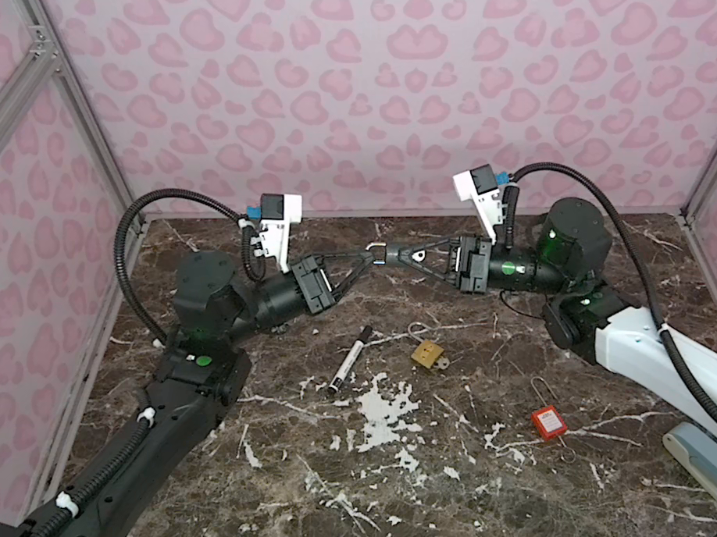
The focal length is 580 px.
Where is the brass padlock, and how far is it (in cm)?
(428, 353), 100.1 cm
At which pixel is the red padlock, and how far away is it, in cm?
(548, 421), 91.9 cm
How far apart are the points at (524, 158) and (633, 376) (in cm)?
66.8
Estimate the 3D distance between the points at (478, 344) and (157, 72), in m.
0.733
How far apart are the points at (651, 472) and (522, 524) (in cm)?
22.0
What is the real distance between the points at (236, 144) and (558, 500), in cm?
84.0
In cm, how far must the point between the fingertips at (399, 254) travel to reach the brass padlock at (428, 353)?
35.0
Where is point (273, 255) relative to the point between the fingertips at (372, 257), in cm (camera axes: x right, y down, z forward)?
-11.3, -0.2, -3.1
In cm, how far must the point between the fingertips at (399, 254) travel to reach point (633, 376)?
28.6
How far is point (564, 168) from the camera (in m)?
0.715
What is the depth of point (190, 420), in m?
0.545
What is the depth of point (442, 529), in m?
0.834
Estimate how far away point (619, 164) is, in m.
1.179
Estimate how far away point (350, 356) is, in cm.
100.2
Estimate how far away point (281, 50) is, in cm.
99.0
